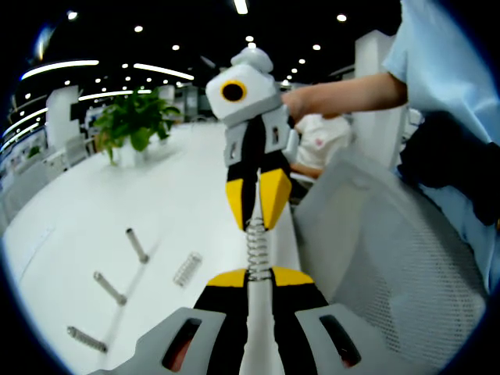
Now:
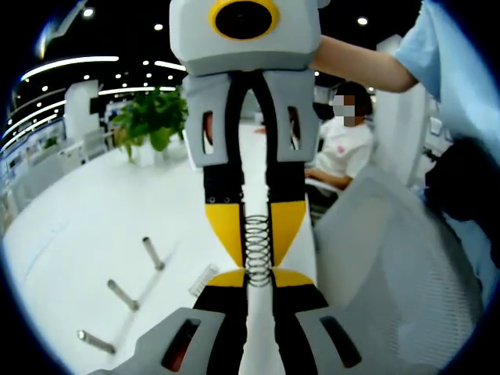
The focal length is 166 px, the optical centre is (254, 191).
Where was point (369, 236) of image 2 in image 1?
[347, 214]
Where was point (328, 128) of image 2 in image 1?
[305, 122]
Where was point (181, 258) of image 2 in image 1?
[165, 250]
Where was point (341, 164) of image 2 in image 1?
[320, 156]
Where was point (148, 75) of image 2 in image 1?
[127, 78]
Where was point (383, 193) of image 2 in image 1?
[358, 173]
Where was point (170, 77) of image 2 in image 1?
[149, 80]
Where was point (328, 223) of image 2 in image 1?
[306, 210]
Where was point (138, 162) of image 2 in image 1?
[119, 163]
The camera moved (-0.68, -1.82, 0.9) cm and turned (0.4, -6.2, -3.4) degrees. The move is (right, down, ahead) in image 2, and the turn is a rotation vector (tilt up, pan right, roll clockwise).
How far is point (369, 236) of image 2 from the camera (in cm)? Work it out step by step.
Match in image 1: (347, 214)
Lens distortion: too large to triangulate
Depth ~ 17.7 cm
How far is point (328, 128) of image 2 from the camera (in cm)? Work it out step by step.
Match in image 1: (305, 122)
Lens distortion: too large to triangulate
Depth ~ 99.1 cm
